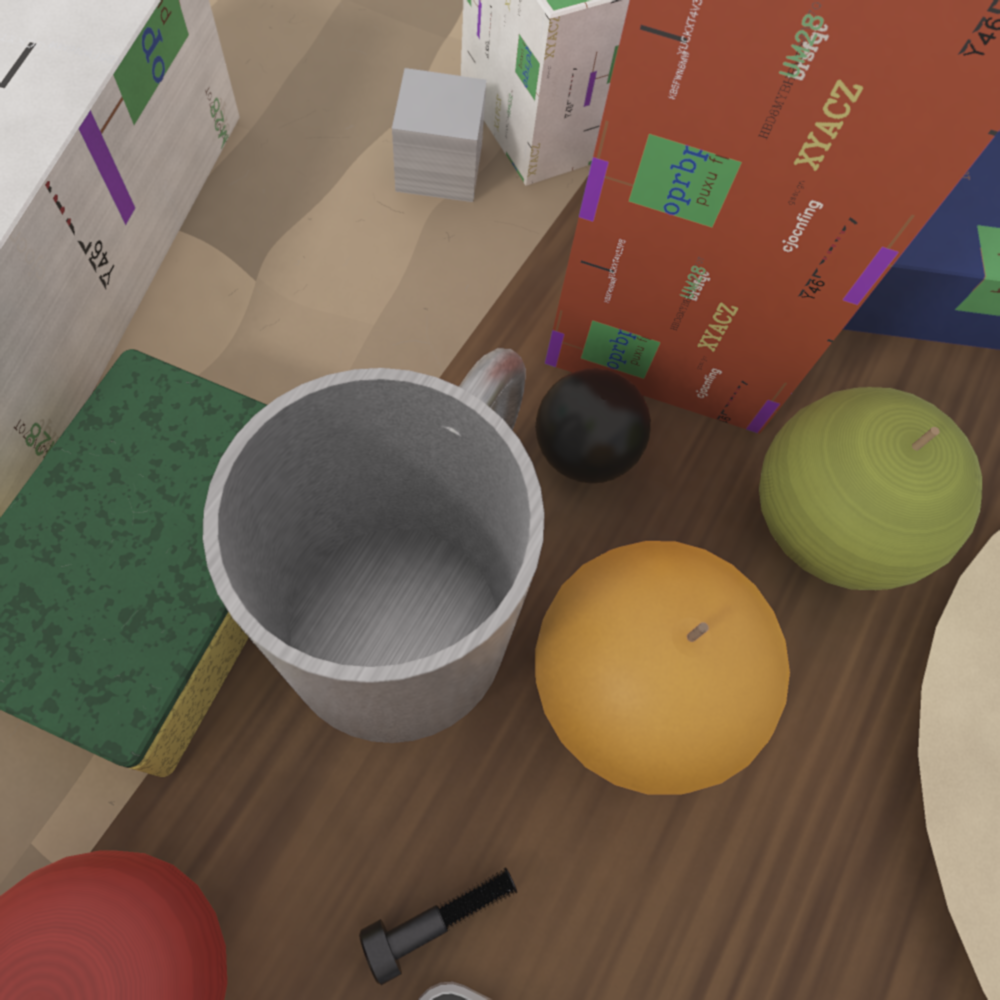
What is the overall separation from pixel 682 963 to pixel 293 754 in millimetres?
131

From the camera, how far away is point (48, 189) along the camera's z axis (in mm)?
245

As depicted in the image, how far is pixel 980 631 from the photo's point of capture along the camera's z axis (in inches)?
10.77

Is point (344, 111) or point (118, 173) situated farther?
point (344, 111)

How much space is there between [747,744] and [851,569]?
73 millimetres

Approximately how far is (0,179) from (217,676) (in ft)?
0.525

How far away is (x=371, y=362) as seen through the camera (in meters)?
0.312

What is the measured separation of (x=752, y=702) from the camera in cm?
21.0

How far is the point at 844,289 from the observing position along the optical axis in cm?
23.5

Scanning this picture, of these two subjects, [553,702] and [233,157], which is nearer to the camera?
[553,702]

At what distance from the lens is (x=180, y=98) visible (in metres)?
0.304

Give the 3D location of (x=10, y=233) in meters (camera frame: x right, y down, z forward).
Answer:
(-0.140, -0.076, 0.234)

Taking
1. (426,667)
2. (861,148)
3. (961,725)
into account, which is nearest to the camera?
(426,667)

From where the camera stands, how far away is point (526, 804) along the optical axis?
25.4 cm

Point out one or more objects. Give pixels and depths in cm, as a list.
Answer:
- ball [593,425]: 26.5 cm
- bolt [426,926]: 22.8 cm

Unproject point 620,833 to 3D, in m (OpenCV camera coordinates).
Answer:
(0.037, 0.103, 0.253)

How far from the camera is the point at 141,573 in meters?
0.236

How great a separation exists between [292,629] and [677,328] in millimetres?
161
